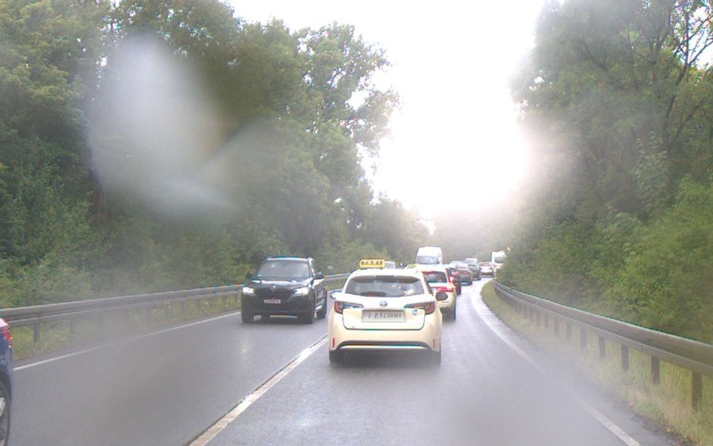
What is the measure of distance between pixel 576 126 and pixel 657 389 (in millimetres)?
19296

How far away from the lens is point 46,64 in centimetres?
3091

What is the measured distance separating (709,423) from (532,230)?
155 feet

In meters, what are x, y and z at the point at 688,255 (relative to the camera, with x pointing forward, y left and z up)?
(20.82, -6.42, -0.60)

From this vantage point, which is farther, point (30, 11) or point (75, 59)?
point (75, 59)

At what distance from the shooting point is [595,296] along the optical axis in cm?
3083

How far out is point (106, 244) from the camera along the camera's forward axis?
38948 mm

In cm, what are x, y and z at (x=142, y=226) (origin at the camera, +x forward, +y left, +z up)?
(3990, 765, -13)

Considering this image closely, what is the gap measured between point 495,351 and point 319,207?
169ft

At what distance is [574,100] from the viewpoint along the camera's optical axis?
30.5 m

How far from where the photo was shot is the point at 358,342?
15969mm

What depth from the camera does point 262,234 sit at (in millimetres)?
59865

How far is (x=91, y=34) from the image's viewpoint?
33061 mm

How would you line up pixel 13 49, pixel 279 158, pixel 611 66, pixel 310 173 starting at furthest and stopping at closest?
1. pixel 310 173
2. pixel 279 158
3. pixel 611 66
4. pixel 13 49

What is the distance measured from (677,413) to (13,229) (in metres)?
21.5

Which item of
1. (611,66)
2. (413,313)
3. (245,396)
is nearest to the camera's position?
(245,396)

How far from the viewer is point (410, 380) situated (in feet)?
51.4

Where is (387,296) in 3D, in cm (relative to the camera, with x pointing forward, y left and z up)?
(1607, -45, -104)

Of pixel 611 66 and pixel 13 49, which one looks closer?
pixel 13 49

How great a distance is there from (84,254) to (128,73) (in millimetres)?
7617

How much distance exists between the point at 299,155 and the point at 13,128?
1430 inches

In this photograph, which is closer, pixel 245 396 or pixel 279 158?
pixel 245 396

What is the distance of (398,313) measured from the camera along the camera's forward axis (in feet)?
52.5
